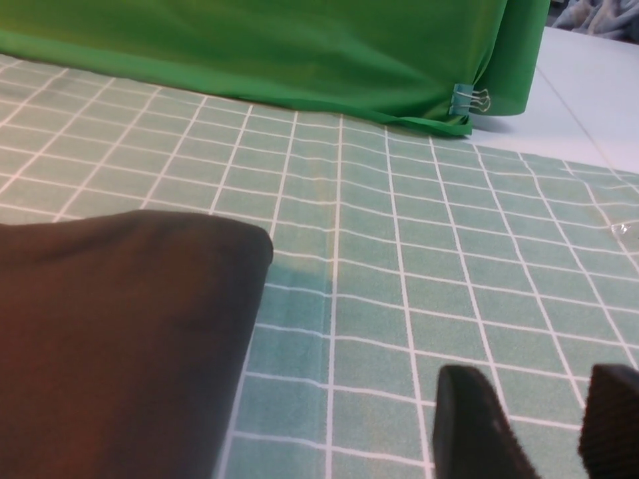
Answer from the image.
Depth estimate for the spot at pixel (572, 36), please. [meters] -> The camera is 1.088 m from the spot at pixel (572, 36).
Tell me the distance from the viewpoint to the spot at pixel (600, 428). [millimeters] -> Close to 104 mm.
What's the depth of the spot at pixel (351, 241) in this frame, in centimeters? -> 42.7 cm from the camera.
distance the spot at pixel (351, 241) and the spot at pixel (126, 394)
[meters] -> Roughly 0.217 m.
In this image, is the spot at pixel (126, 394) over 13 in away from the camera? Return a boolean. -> false
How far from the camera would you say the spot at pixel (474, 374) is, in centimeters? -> Around 10.4 cm.
